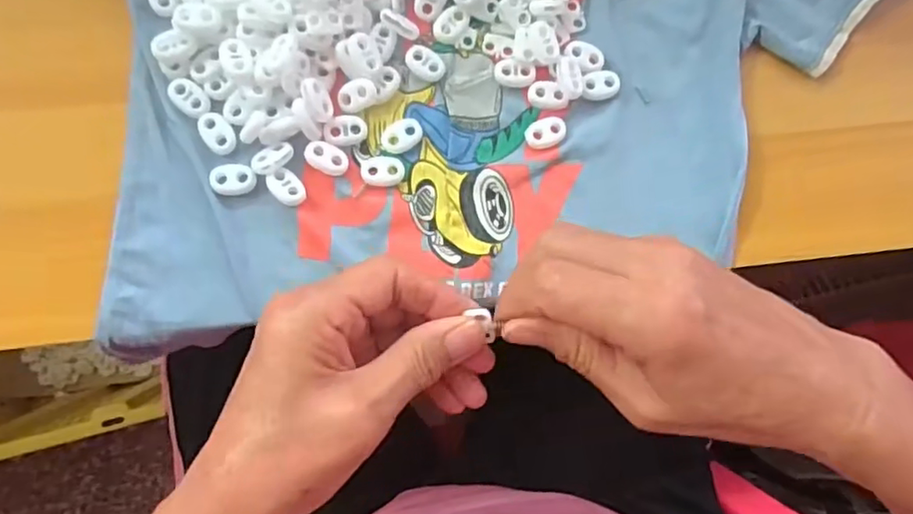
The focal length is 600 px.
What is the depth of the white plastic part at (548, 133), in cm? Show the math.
Opposite edges: (524, 133), (566, 133)
Physical size ≈ 2.3 cm
Apparent size = 566 − 524 = 42 px
Depth = focal length × physical size / apparent size = 600 × 2.3 / 42 = 32.9 cm
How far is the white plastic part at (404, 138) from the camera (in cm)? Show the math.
Opposite edges: (381, 135), (423, 135)
Physical size ≈ 2.2 cm
Apparent size = 423 − 381 = 42 px
Depth = focal length × physical size / apparent size = 600 × 2.2 / 42 = 31.4 cm
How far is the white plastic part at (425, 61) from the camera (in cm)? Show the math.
Opposite edges: (407, 50), (442, 76)
Physical size ≈ 2.4 cm
Apparent size = √((442 − 407)² + (76 − 50)²) = 44 px
Depth = focal length × physical size / apparent size = 600 × 2.4 / 44 = 32.7 cm
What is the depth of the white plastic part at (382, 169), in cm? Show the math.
Opposite edges: (360, 171), (405, 171)
Physical size ≈ 2.4 cm
Apparent size = 405 − 360 = 45 px
Depth = focal length × physical size / apparent size = 600 × 2.4 / 45 = 32.0 cm
